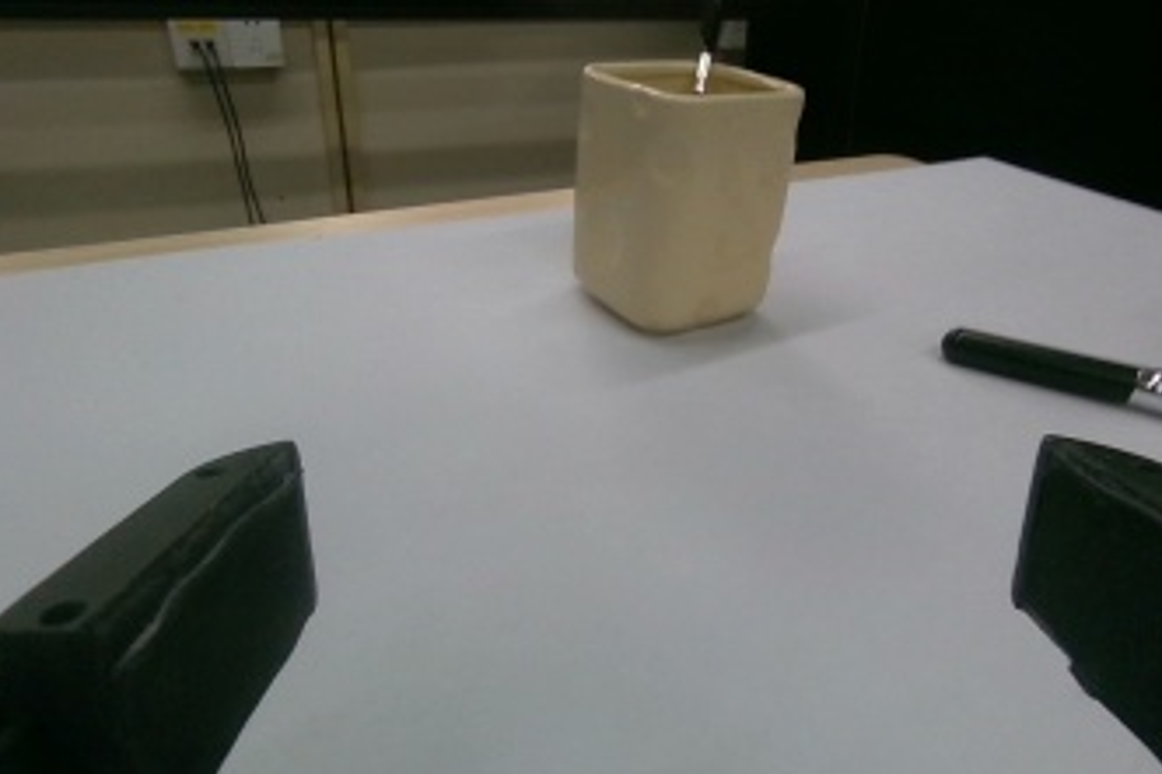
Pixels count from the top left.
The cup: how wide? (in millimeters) 96 millimeters
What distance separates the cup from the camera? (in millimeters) 308 millimeters
